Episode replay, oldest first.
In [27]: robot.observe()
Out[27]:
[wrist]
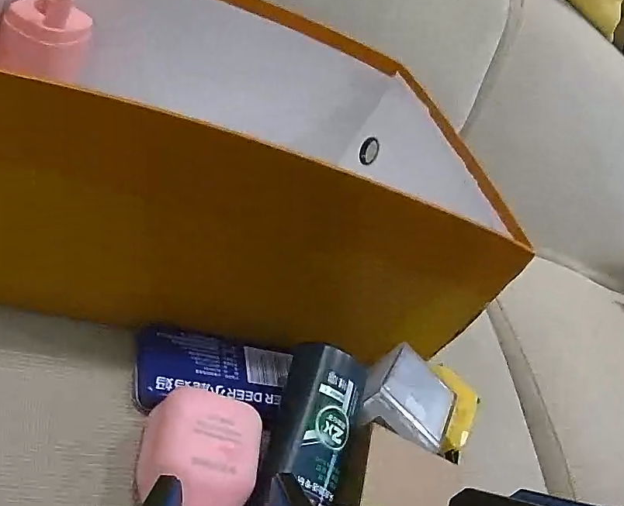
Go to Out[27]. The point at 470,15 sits 50 centimeters from the camera.
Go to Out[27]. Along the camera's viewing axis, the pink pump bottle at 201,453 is 18 centimeters out.
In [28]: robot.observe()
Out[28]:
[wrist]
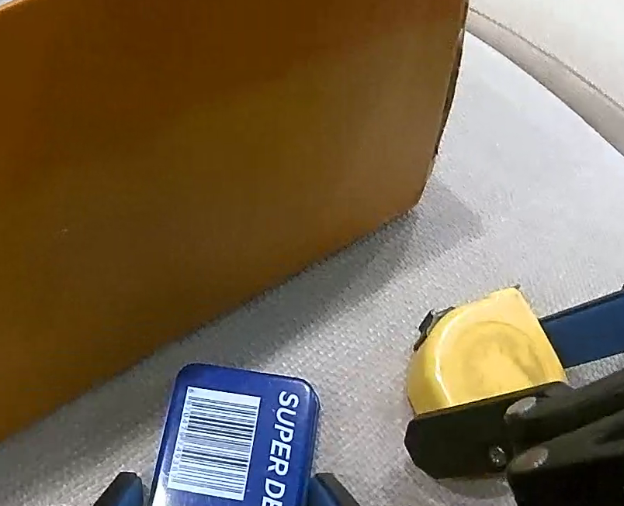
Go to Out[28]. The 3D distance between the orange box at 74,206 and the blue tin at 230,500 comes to 8 centimeters.
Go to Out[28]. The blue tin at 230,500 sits 12 centimeters from the camera.
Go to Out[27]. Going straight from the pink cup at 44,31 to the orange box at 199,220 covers 17 centimeters.
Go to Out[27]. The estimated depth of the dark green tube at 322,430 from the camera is 22 centimeters.
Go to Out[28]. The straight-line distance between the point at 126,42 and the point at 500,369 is 13 centimeters.
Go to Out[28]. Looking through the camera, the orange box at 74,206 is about 12 centimeters away.
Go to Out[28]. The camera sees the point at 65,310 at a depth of 14 centimeters.
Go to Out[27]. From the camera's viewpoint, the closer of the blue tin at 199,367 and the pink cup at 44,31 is the blue tin.
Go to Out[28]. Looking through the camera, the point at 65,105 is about 10 centimeters away.
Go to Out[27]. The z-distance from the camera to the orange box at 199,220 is 22 centimeters.
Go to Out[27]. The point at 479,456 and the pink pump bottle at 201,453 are 24 centimeters apart.
